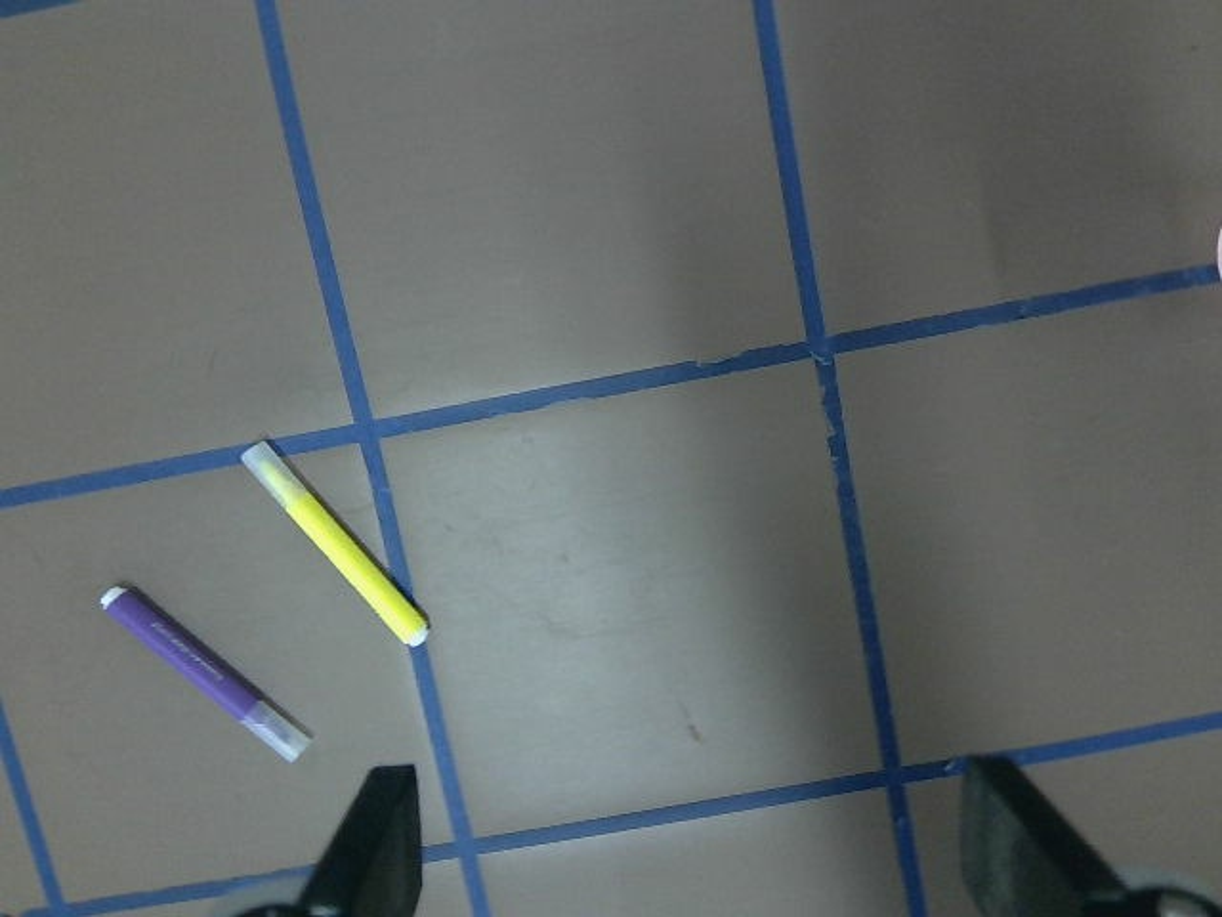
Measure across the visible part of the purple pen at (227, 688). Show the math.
Physical span ≈ 13.3 cm
Opposite edges: (109, 590), (302, 750)
Apparent span = √((302 − 109)² + (750 − 590)²) = 251 px
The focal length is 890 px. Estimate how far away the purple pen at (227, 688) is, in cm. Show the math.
Distance from the camera = focal length × physical span ÷ apparent span = 890 × 13.3 ÷ 251 = 47.2 cm
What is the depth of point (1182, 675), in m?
0.475
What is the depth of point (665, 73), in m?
0.435
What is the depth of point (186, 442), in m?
0.465
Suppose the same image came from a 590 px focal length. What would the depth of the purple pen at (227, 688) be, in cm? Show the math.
Distance from the camera = focal length × physical span ÷ apparent span = 590 × 13.3 ÷ 251 = 31.3 cm
